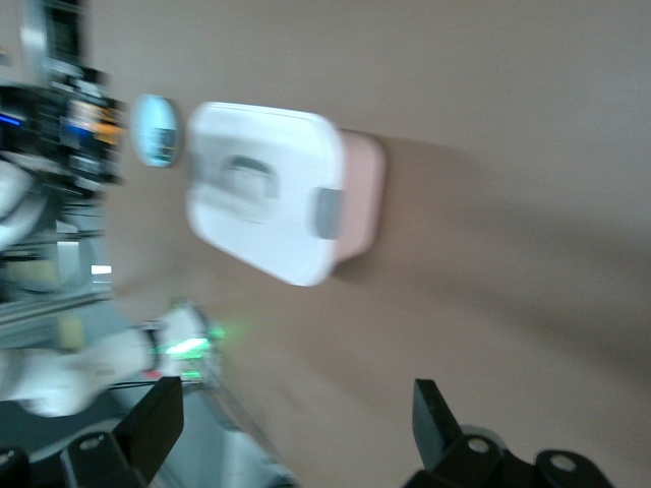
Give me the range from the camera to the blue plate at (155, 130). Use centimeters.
108.4 centimeters.
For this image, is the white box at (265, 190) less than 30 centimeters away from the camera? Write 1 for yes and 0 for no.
0
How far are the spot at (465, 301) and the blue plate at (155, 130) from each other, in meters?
0.941 meters.
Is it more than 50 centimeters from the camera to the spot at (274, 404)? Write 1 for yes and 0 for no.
1
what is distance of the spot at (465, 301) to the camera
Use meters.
0.563 meters.
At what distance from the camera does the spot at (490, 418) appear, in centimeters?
56.2 centimeters.
